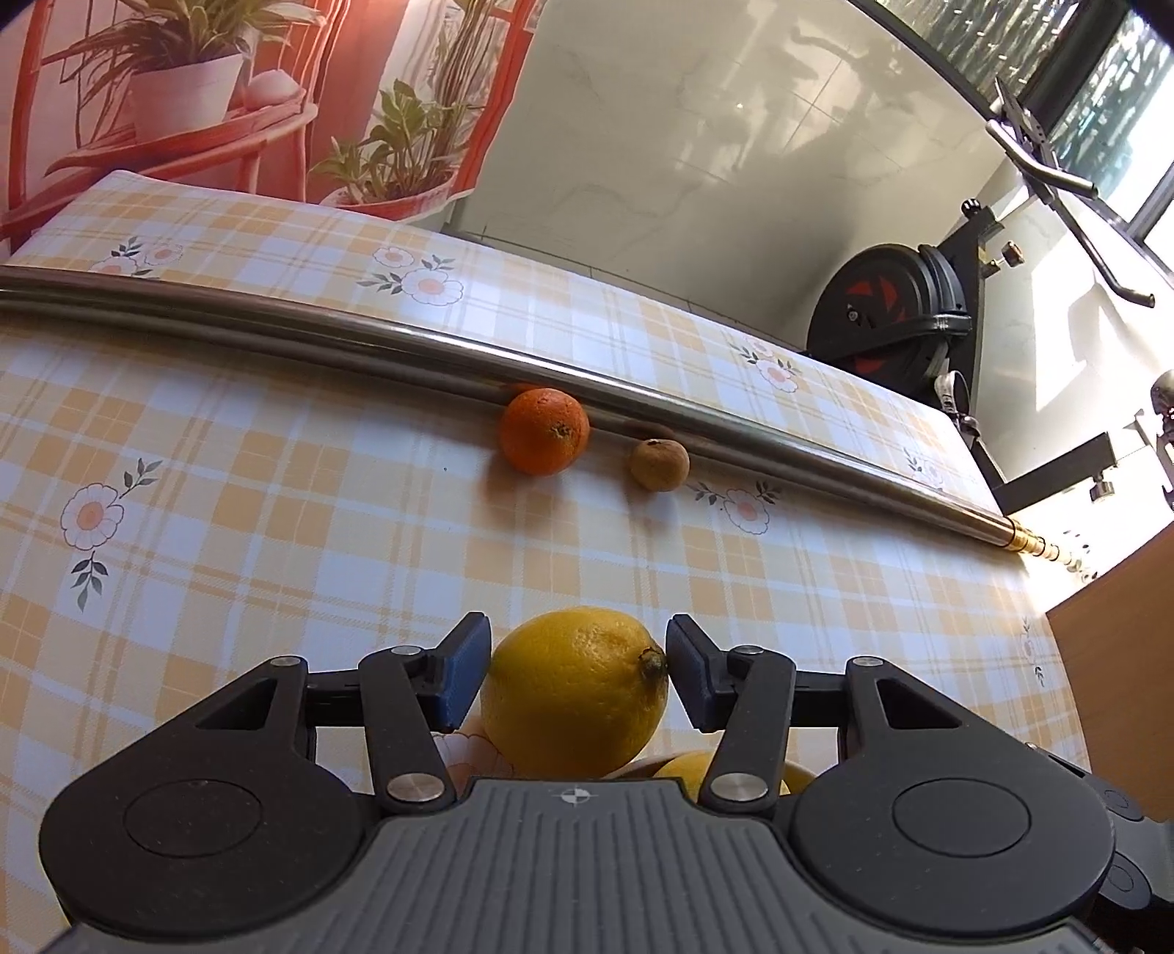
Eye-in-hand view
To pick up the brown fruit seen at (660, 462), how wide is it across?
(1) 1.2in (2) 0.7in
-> (1) 1.2in
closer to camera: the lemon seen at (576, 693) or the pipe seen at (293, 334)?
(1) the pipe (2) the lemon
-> (2) the lemon
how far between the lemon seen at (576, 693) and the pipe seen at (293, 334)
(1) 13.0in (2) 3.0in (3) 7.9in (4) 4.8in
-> (3) 7.9in
